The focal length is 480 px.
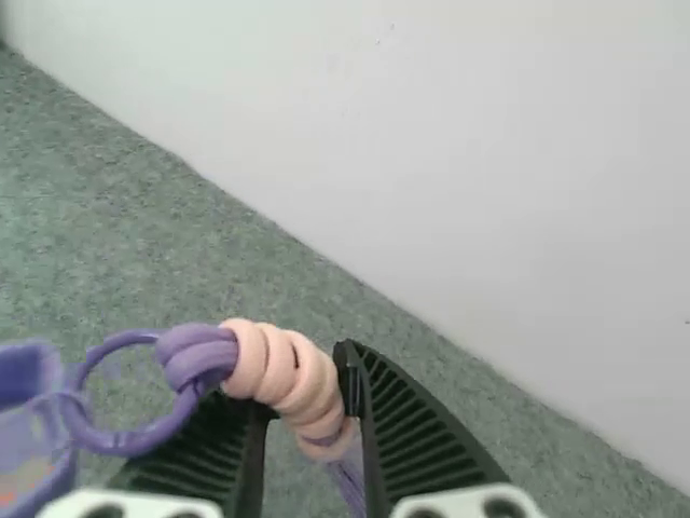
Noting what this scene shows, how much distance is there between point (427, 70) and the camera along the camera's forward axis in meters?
0.305

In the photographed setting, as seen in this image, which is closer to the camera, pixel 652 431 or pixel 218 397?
pixel 218 397

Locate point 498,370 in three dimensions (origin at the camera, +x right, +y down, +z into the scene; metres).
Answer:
(0.120, 0.093, 0.410)

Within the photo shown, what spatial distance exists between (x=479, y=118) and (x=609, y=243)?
0.379ft

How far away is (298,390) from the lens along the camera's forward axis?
0.105 metres

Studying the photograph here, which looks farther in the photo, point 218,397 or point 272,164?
point 272,164

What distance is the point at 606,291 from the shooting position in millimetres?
331

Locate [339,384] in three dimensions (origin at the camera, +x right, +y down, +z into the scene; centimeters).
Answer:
(-0.4, 3.1, 12.0)

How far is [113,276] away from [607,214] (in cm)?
33.2

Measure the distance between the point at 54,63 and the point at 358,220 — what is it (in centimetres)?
31.8

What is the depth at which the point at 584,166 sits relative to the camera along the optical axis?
0.964 ft

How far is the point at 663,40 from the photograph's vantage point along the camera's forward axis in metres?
0.245

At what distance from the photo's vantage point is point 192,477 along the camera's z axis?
0.265ft

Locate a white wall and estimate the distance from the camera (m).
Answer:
(485, 162), 0.320 m

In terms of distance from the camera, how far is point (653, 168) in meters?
0.278

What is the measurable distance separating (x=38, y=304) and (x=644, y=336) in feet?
1.326

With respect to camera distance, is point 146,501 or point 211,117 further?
point 211,117

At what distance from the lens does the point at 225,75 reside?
373 millimetres
